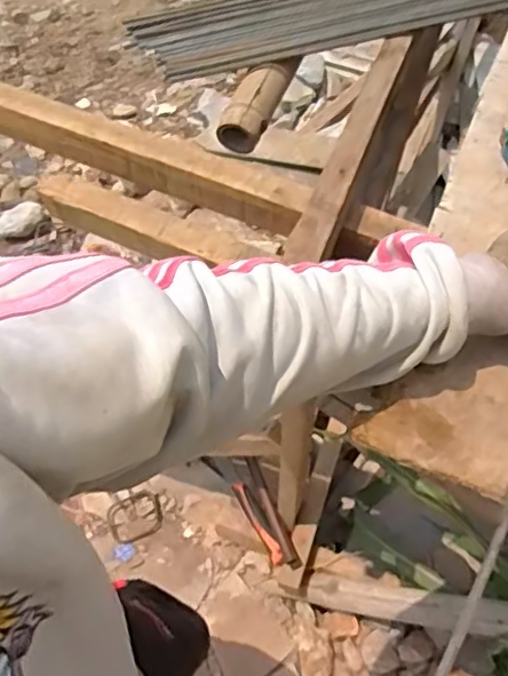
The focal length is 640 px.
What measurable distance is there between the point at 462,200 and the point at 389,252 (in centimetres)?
16.4

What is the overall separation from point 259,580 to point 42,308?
1218 mm

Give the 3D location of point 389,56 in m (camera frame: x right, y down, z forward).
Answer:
(0.165, -0.345, 0.735)

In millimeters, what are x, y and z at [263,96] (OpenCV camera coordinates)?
(10, -288, 735)

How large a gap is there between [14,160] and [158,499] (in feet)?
3.862

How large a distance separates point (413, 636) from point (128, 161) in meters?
1.050

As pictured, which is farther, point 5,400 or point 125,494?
point 125,494

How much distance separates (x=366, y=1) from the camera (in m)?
0.803

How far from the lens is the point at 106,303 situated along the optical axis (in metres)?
0.317

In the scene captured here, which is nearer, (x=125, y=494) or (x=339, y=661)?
(x=339, y=661)

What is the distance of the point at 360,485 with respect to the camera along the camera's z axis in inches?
57.76

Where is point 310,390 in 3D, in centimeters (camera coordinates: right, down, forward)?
(3.8, 3.3, 43.2)

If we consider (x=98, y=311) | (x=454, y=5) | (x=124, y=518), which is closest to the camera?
(x=98, y=311)

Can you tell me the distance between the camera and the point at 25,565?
249 mm

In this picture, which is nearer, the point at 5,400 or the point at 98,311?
the point at 5,400

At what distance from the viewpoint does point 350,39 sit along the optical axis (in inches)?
29.65

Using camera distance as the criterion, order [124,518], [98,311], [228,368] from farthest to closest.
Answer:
1. [124,518]
2. [228,368]
3. [98,311]

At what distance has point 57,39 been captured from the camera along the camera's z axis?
2.331 m

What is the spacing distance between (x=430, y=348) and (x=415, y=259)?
0.210 feet

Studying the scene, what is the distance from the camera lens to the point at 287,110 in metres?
2.070

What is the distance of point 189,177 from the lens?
2.359ft

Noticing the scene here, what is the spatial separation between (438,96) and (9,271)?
1993 mm

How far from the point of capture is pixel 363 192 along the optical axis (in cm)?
77.3
